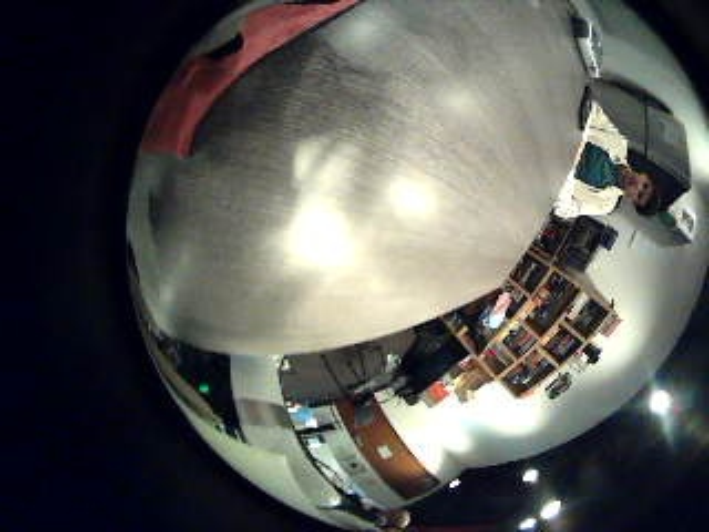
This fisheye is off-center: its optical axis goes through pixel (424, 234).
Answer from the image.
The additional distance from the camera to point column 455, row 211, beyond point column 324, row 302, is 3.6 centimetres.
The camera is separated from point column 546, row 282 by 147.9 centimetres.
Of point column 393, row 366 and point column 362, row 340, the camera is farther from point column 393, row 366.
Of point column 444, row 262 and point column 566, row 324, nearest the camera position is point column 444, row 262.
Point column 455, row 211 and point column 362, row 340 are 20.2 centimetres apart.
